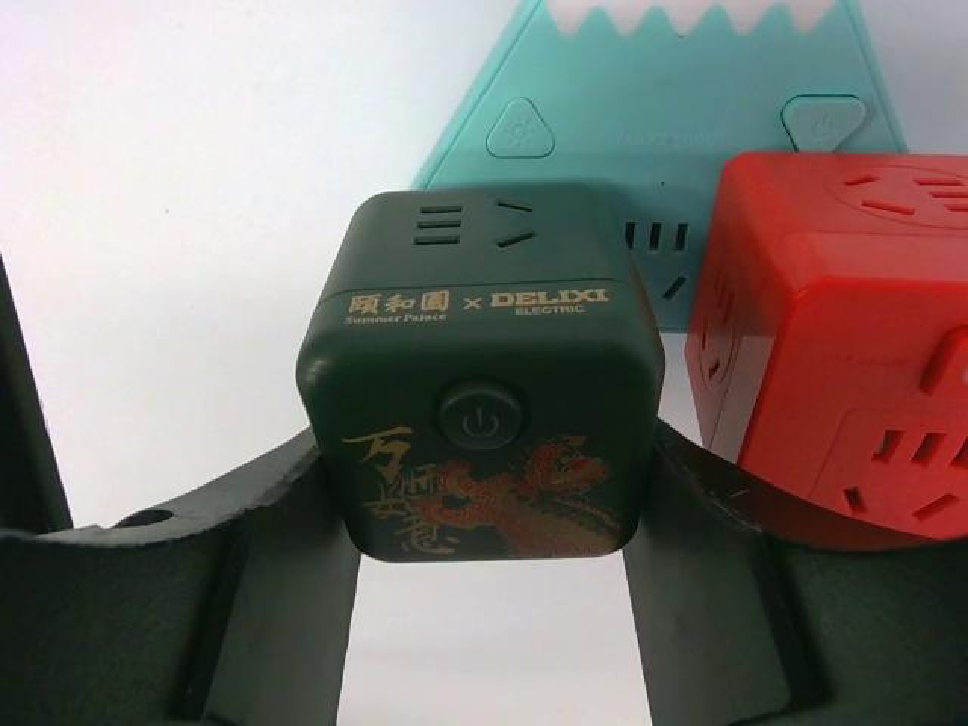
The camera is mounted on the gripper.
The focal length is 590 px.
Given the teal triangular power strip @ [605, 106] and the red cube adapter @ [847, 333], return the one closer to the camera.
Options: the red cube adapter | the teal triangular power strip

the red cube adapter

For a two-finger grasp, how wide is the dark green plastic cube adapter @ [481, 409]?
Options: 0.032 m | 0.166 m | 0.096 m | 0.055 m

0.055 m

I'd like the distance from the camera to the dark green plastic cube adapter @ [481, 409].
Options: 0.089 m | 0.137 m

0.089 m

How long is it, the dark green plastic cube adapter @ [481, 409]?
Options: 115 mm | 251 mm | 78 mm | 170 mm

78 mm

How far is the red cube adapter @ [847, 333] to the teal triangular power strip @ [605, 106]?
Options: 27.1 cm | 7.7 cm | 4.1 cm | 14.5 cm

7.7 cm

